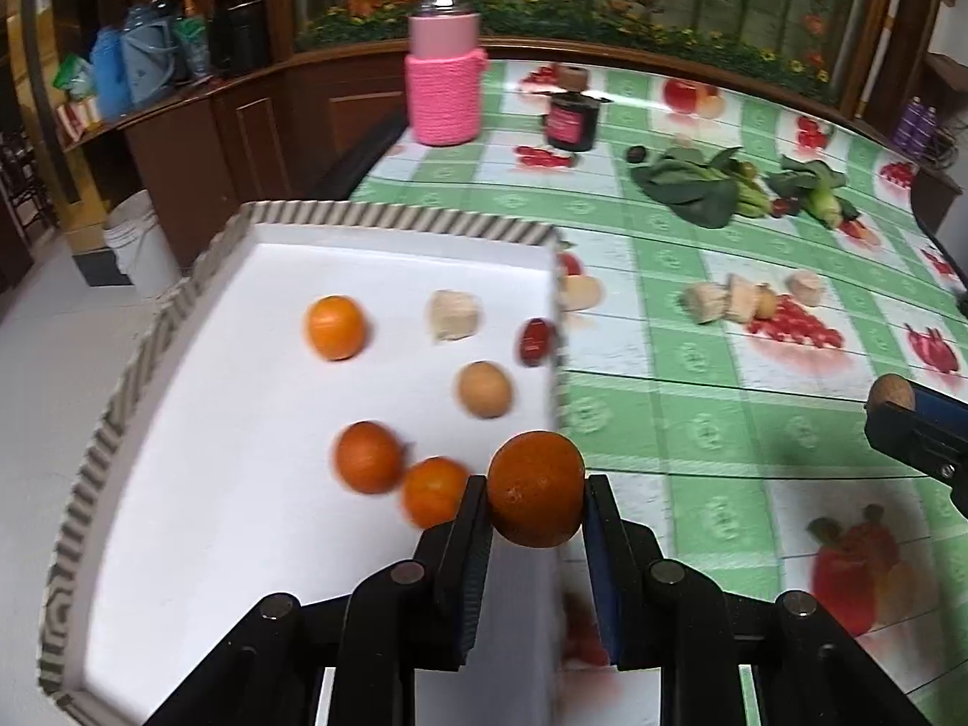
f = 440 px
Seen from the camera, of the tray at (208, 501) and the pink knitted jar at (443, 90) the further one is the pink knitted jar.
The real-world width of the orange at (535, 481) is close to 0.024 metres.
